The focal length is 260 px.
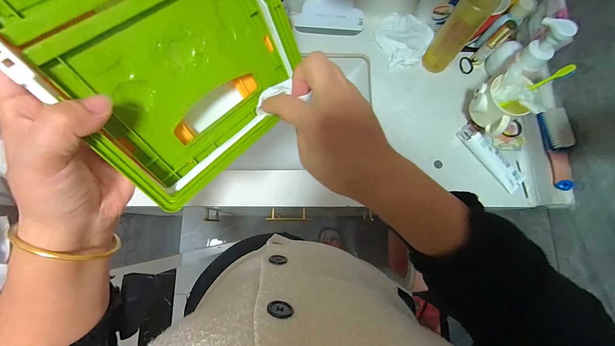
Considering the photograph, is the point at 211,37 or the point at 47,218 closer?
the point at 47,218

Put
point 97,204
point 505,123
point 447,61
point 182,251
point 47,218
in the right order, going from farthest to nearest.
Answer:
point 182,251, point 447,61, point 505,123, point 97,204, point 47,218

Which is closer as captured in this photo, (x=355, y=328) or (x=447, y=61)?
(x=355, y=328)

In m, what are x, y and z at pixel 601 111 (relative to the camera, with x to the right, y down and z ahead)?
(0.546, -0.114, 0.486)

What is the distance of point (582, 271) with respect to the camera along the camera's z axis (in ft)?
1.65

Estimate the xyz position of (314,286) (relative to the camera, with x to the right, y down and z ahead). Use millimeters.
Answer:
(6, 108, 249)

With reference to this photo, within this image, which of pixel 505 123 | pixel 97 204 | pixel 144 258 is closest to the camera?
pixel 97 204

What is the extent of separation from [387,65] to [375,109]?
0.378ft

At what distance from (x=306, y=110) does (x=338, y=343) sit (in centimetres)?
16.8

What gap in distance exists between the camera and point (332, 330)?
191mm

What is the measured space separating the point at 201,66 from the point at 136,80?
0.05 meters

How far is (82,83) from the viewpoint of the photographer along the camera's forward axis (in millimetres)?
166

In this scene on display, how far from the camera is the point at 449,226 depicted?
0.712 ft

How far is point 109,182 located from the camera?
0.640ft

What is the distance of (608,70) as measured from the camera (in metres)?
0.49

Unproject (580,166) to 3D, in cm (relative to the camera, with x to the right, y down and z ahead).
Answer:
(55.5, -1.3, 53.3)

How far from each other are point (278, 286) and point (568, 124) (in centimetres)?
65.6

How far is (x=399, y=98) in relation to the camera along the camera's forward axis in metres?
0.64

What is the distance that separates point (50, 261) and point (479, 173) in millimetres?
682

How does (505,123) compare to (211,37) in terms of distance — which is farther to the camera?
(505,123)

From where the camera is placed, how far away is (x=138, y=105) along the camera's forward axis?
0.626 feet

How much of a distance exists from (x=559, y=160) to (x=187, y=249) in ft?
4.80

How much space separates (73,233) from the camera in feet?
0.58
